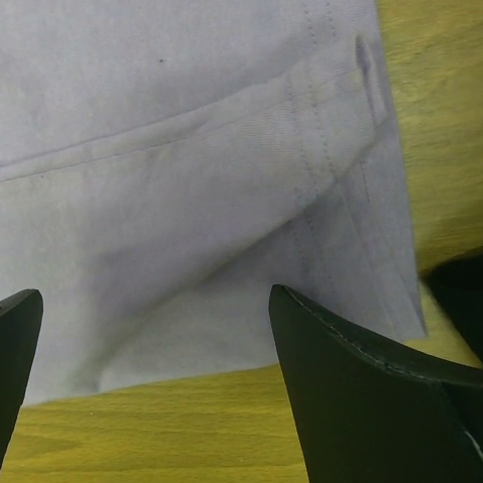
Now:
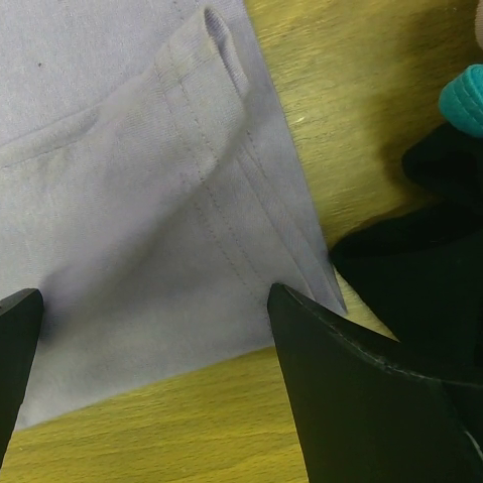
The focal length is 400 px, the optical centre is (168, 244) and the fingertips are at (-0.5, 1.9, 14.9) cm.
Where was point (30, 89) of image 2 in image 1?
[149, 83]
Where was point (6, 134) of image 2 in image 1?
[120, 124]
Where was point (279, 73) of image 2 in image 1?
[405, 91]
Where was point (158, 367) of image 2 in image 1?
[222, 357]
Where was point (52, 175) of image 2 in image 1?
[158, 168]
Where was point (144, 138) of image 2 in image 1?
[262, 149]
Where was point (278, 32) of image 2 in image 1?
[412, 49]
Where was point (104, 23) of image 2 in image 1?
[230, 26]
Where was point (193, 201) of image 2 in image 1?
[302, 214]
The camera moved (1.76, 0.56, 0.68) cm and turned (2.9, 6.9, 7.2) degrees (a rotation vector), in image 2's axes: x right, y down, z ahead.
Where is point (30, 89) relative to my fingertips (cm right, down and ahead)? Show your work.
In image 1: (149, 83)
Lens distortion: small
Corrected for the turn = (149, 83) rotated by (-2.9, -6.9, -7.2) degrees = (82, 110)
Shift in x = 82 - 30 = 52 px
Pixels from centre = 82 - 168 = -86 px
Depth = (focal length * move right - pixels from centre * move ahead) / shift = (400 * 1.76 - (-86) * 0.68) / 52 = (704 - (-58.48)) / 52 = 762.48 / 52 = 14.7 cm
Right of the camera = (x - centre x) * depth / focal length = (30 - 168) * 14.7 / 400 = -5.1 cm
Down from the camera = (y - centre y) * depth / focal length = (89 - 244) * 14.7 / 400 = -5.7 cm
Offset = (right, down, depth) - fingertips = (-5.1, -5.7, 14.7) - (-0.5, 1.9, 14.9) = (-4.6, -7.6, -0.2) cm
Between the fingers? no
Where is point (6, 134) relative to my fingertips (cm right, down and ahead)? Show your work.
In image 1: (120, 124)
Lens distortion: small
Corrected for the turn = (120, 124) rotated by (-2.9, -6.9, -7.2) degrees = (58, 153)
Shift in x = 58 - 6 = 52 px
Pixels from centre = 58 - 168 = -110 px
Depth = (focal length * move right - pixels from centre * move ahead) / shift = (400 * 1.76 - (-110) * 0.68) / 52 = (704 - (-74.8)) / 52 = 778.8 / 52 = 15.0 cm
Right of the camera = (x - centre x) * depth / focal length = (6 - 168) * 15.0 / 400 = -6.1 cm
Down from the camera = (y - centre y) * depth / focal length = (134 - 244) * 15.0 / 400 = -4.1 cm
Offset = (right, down, depth) - fingertips = (-6.1, -4.1, 15.0) - (-0.5, 1.9, 14.9) = (-5.6, -6.0, 0.1) cm
Between the fingers? no
